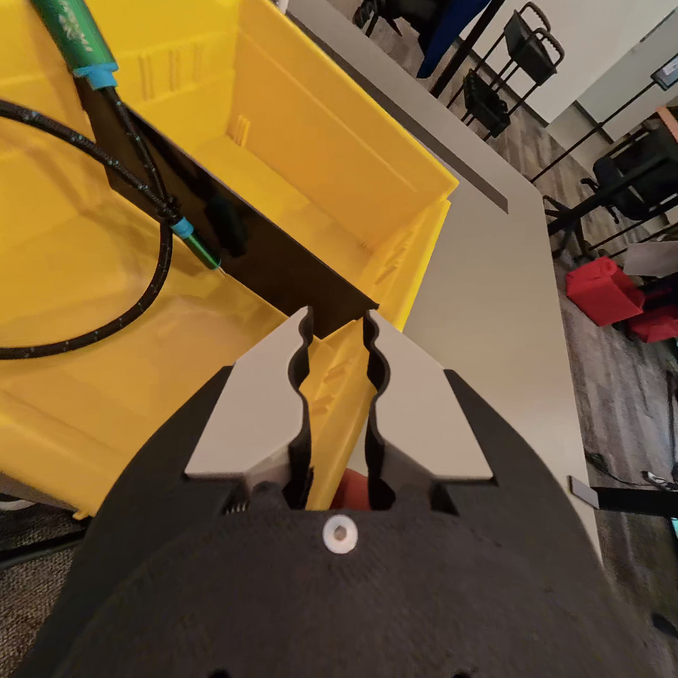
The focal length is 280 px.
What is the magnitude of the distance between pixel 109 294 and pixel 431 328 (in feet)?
0.909

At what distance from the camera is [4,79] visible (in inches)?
4.66

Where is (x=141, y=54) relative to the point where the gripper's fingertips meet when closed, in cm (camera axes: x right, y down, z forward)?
(-11.3, -14.7, 0.9)

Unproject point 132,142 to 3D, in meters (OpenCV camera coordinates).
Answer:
(-0.104, -0.099, 0.143)

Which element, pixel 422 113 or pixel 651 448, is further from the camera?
pixel 651 448

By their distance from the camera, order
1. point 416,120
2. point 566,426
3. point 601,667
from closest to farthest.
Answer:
point 601,667 < point 566,426 < point 416,120

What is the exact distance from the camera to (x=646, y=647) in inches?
48.64

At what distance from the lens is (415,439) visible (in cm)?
7.1

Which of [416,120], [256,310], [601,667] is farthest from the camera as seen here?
[416,120]

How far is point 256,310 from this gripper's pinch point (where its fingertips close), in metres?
0.087

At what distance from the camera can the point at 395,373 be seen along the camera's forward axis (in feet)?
0.301

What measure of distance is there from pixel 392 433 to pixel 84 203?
0.766 feet

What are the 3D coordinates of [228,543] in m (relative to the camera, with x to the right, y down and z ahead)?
(-0.019, 0.035, 0.048)

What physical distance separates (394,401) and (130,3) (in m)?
0.231

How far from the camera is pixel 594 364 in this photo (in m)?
1.986

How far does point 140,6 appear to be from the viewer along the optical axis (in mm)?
147

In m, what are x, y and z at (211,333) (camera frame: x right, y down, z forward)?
(-0.087, -0.004, 0.193)

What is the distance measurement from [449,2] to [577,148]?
160.82 inches

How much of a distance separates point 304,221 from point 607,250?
4.104m

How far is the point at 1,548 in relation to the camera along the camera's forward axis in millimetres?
536

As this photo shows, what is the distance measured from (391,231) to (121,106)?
205 millimetres

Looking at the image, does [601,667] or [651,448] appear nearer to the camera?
[601,667]

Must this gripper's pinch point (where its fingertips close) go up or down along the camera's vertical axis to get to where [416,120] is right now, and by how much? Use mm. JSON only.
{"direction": "up", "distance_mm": 355}

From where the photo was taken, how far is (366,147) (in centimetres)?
22.9

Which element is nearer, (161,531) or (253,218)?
(161,531)

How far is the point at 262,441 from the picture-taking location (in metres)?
0.069

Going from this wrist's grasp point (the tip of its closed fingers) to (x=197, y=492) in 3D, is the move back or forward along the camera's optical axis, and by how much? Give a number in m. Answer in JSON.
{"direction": "back", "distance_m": 0.093}
